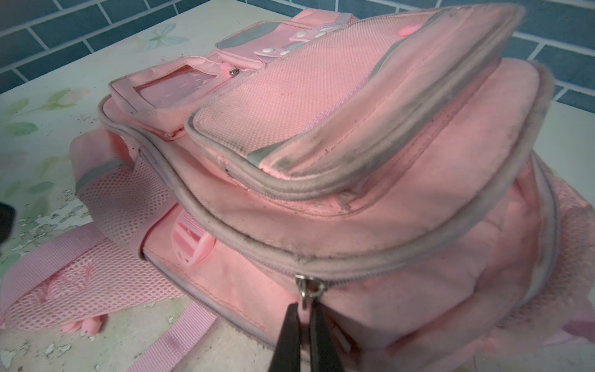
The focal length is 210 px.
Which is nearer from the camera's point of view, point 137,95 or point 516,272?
point 516,272

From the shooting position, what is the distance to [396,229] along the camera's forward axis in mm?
82

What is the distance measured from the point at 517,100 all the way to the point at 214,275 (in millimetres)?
181

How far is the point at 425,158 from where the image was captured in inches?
3.79

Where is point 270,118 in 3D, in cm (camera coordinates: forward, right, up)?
(11.8, -1.8, 4.0)

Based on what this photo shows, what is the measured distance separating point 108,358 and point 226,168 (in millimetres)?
180

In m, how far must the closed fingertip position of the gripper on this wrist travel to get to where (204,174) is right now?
0.083

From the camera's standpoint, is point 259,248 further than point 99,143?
No

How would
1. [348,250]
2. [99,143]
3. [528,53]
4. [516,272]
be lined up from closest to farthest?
[348,250]
[516,272]
[99,143]
[528,53]

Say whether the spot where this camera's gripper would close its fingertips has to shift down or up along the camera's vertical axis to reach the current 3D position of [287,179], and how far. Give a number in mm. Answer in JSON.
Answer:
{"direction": "up", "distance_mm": 56}

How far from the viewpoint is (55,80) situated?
14.34 inches

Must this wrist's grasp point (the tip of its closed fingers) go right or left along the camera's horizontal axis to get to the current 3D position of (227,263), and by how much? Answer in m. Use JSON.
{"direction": "left", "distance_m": 0.042}

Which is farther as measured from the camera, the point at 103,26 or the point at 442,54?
the point at 103,26

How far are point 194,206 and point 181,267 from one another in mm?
54

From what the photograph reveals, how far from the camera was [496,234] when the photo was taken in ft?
0.363

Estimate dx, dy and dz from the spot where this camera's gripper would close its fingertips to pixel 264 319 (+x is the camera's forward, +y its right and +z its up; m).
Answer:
(0.015, -0.019, -0.010)

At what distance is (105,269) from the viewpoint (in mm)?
154

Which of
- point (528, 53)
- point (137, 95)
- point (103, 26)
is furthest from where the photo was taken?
point (103, 26)

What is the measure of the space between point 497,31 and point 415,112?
85 millimetres

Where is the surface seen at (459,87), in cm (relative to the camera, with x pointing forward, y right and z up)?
(9.7, 7.3, 4.7)

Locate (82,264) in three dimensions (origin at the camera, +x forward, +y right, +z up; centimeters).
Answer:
(15.1, -15.9, -4.7)

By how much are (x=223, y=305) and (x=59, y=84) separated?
1.628ft

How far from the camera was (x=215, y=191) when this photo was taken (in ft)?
0.350

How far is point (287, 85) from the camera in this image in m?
0.137

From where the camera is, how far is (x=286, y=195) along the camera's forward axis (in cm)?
9.0

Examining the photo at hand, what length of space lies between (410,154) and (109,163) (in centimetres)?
21.7

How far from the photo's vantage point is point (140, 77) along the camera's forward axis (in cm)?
23.0
